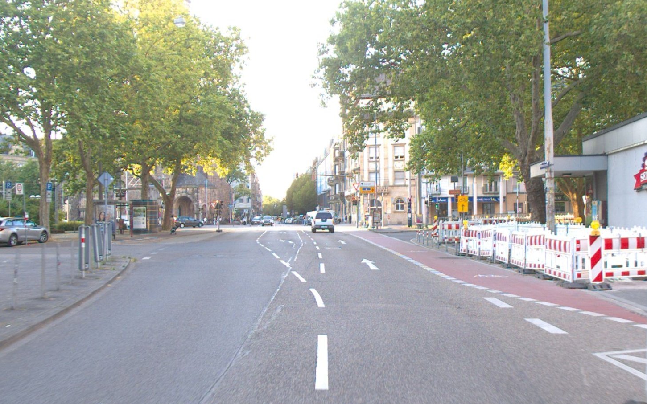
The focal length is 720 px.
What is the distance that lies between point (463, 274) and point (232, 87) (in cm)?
5866

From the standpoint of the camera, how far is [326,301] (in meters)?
13.2

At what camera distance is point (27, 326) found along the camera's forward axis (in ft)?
32.4

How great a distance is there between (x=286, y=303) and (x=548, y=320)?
179 inches

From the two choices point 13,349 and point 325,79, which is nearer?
point 13,349

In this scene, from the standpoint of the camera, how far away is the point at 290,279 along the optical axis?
1737 cm

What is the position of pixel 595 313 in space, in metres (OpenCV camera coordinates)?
(4.54, 1.78, 11.84)

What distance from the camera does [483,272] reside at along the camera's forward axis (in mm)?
20080

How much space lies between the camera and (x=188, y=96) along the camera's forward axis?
62470mm

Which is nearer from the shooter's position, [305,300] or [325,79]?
[305,300]

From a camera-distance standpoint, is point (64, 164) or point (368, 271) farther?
point (64, 164)

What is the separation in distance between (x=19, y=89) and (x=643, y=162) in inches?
1114

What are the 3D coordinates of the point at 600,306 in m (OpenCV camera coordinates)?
(5.00, 1.79, 12.82)

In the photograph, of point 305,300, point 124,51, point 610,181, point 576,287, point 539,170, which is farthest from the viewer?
point 124,51

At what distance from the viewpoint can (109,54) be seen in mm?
40373

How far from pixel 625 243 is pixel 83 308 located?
1175cm

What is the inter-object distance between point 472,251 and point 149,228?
38.3 m

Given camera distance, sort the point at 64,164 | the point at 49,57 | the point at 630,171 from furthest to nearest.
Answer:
the point at 64,164
the point at 49,57
the point at 630,171

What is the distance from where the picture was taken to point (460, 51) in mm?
27167

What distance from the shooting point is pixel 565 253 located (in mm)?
16783

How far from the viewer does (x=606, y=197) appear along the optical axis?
27.0 metres

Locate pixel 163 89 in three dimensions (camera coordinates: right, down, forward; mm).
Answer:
(-10850, -7318, 49474)

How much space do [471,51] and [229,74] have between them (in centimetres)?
4303
